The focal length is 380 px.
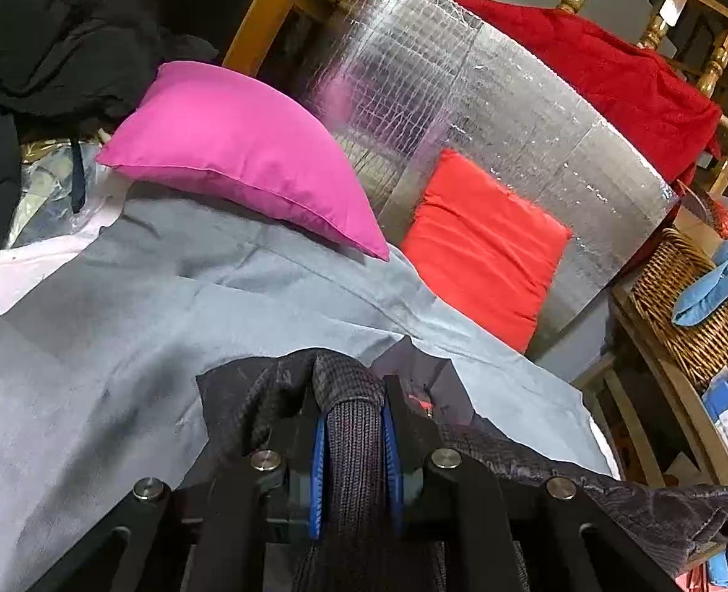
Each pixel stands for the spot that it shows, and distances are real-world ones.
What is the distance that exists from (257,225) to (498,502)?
0.486 m

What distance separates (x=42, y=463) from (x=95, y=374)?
0.340 feet

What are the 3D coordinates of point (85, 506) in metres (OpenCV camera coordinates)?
(-0.207, 0.163, 0.195)

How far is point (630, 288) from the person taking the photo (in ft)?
2.887

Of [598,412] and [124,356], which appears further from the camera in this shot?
[598,412]

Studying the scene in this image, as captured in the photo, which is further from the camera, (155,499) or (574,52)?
(574,52)

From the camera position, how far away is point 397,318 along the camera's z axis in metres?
0.605

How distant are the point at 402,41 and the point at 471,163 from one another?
33.7 cm

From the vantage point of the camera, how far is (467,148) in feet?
2.797

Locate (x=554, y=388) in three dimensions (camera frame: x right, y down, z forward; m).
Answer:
(0.430, 0.209, 0.759)

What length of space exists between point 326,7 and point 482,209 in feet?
2.005

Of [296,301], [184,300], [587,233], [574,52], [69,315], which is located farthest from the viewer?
[587,233]

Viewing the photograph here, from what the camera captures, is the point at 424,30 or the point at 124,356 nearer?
the point at 124,356

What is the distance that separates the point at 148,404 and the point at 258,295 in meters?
0.220

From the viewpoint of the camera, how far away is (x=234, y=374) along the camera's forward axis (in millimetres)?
335

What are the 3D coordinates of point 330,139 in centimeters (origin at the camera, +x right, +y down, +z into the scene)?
(-5.2, -24.6, 56.2)

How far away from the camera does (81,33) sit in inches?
10.59

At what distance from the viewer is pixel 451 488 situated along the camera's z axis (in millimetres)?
72

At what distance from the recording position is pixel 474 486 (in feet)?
0.230

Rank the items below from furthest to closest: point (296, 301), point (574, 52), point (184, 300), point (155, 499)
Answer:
point (574, 52) → point (296, 301) → point (184, 300) → point (155, 499)

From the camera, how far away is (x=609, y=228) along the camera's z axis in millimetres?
860

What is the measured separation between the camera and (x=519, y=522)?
2.61 inches

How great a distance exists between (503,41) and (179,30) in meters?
0.717
